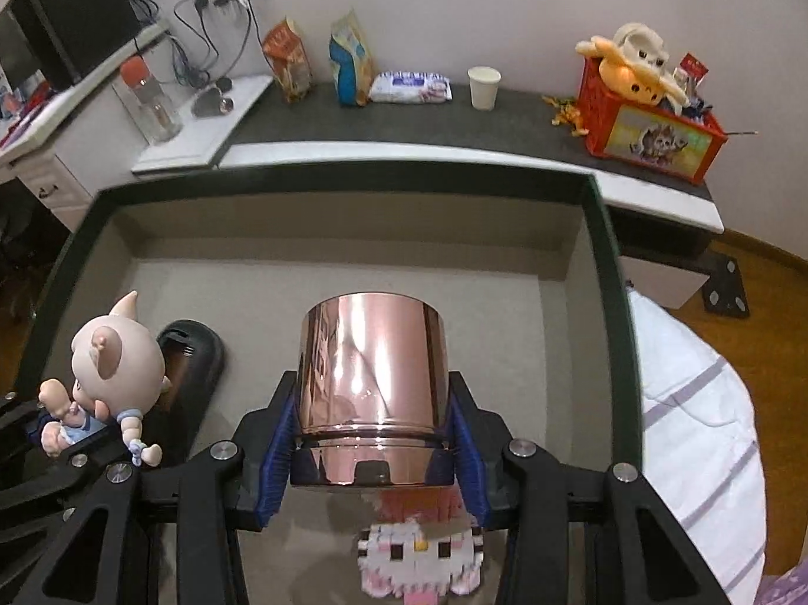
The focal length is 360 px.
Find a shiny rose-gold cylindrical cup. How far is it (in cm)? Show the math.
Pixel: (371, 369)
Edge pixels: (298, 389), (447, 389)
Size in pixels = 447 − 298 = 149 px
Actual size ≈ 4.2 cm
Depth = focal length × actual size / size in pixels = 360 × 4.2 / 149 = 10.1 cm
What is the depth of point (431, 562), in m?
0.094
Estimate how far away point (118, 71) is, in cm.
65.4
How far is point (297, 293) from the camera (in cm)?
18.5
